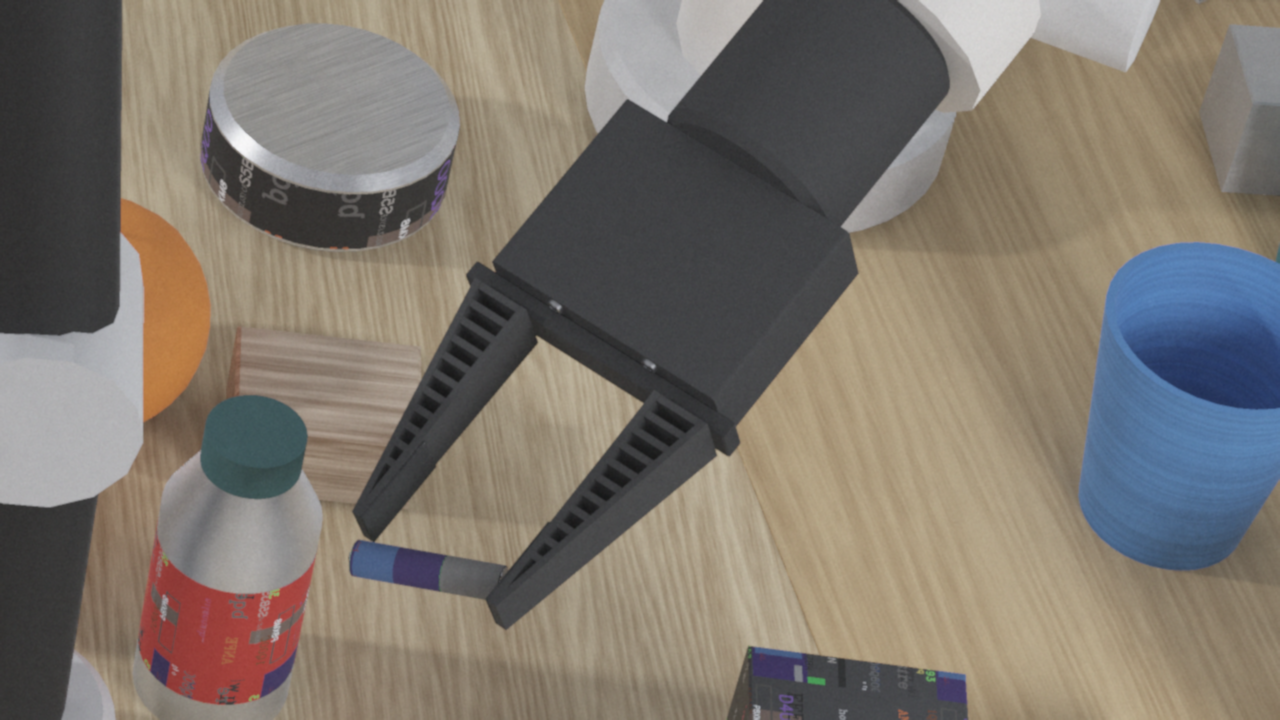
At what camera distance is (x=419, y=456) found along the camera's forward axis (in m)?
1.377

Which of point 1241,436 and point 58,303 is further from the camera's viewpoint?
point 1241,436

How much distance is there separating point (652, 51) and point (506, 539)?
216 millimetres

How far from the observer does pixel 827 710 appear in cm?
141.7

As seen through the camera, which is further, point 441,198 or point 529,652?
point 441,198

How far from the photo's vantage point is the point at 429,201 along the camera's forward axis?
5.414 ft

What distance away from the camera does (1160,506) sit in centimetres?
158.5

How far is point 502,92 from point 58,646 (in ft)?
1.287

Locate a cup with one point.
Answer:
(1166, 440)

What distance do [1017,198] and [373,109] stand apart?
0.239 metres

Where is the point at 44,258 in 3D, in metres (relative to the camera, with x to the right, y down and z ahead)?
(-0.155, -0.026, 1.278)

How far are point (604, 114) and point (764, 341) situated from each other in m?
0.343

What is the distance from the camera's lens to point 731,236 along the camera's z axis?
138.5 cm

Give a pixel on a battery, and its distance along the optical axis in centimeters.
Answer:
(424, 569), 136.1 centimeters

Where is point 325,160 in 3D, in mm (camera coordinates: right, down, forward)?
(-104, -66, 1626)

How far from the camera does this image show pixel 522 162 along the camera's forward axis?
5.569 feet

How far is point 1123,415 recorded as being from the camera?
1.570 metres

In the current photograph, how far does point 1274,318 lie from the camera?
1605 millimetres
